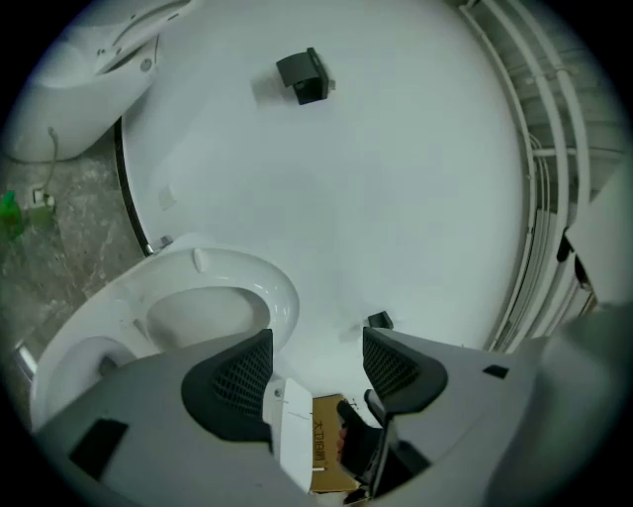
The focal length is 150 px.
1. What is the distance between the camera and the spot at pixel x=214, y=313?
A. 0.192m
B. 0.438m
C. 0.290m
C. 0.290m
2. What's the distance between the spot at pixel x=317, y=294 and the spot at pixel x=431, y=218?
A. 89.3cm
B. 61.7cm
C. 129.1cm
B. 61.7cm
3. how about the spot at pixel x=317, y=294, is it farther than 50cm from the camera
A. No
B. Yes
B. Yes
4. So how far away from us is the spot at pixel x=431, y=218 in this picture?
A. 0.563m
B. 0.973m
A. 0.563m
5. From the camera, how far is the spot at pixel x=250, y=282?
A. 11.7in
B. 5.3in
A. 11.7in
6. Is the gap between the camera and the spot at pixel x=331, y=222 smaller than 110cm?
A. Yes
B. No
A. Yes
